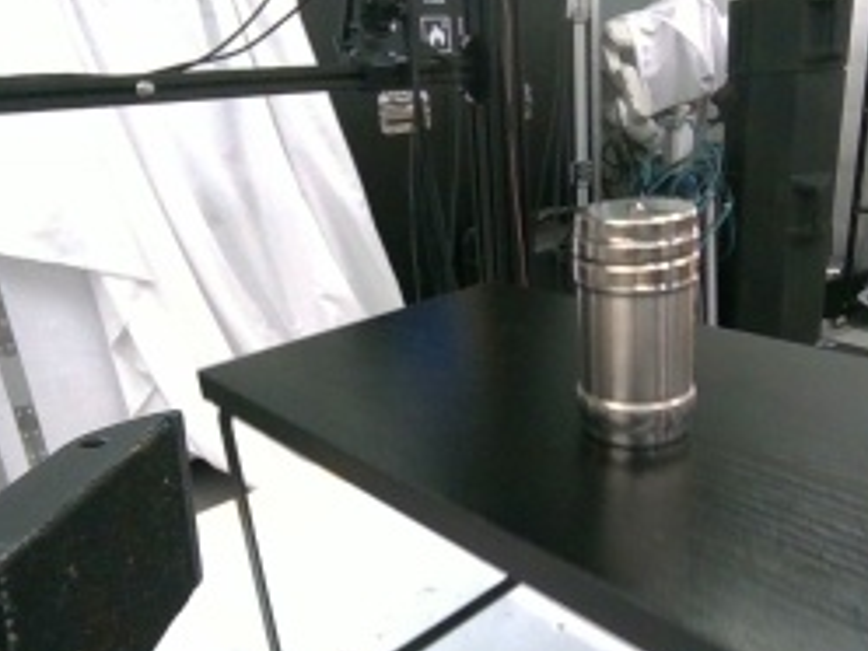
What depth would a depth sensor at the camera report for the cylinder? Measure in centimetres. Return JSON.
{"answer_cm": 24.8}
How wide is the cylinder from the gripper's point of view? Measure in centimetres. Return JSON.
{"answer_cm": 3.8}
